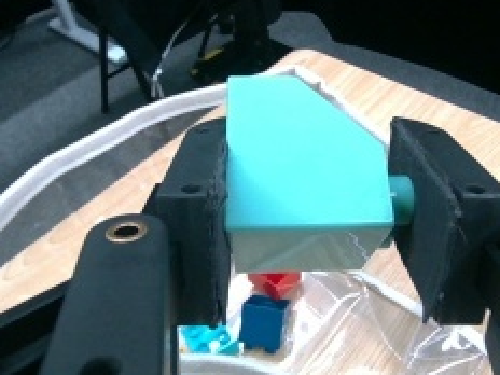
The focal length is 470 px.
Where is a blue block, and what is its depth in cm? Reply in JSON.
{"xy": [264, 315], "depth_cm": 33.9}
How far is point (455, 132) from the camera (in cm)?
49.7
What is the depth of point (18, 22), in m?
2.02
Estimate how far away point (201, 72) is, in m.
1.60
